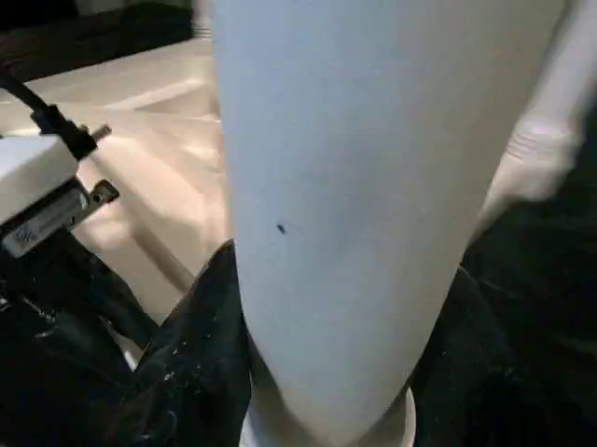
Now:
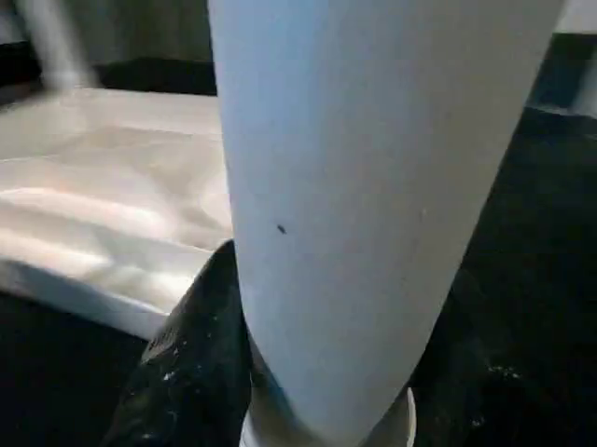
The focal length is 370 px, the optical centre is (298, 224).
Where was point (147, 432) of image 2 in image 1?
on the gripper
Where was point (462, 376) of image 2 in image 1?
on the gripper
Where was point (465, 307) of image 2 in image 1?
on the gripper
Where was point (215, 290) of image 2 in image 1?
on the gripper
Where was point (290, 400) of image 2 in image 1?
moved
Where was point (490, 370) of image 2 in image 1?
on the gripper
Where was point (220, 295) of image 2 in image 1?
on the gripper
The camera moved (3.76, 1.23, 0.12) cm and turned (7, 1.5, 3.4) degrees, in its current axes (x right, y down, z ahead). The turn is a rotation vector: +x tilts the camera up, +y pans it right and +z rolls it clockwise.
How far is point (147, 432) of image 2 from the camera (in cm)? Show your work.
Match in image 1: it moves with the camera, so can't triangulate
Estimated depth ≈ 5.0 cm
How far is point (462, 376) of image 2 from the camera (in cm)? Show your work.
Match in image 1: it moves with the camera, so can't triangulate
Estimated depth ≈ 6.5 cm
